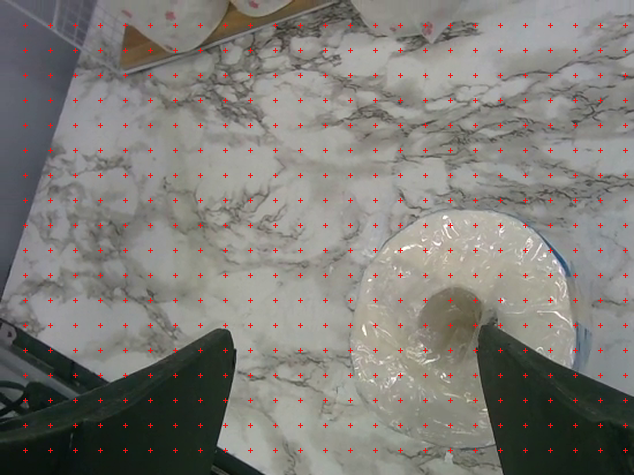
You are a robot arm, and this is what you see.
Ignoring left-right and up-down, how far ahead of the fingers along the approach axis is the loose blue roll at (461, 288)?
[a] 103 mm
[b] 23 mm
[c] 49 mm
[c]
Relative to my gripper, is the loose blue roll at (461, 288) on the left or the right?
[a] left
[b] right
[b]
